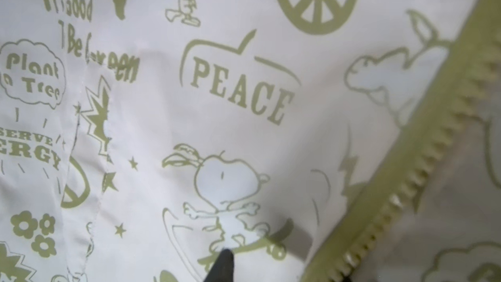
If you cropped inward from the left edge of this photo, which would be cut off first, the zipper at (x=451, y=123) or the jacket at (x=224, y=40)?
the jacket
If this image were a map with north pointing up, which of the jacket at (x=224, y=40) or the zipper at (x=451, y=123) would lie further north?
the jacket
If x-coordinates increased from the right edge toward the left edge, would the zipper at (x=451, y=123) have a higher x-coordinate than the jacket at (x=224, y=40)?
no
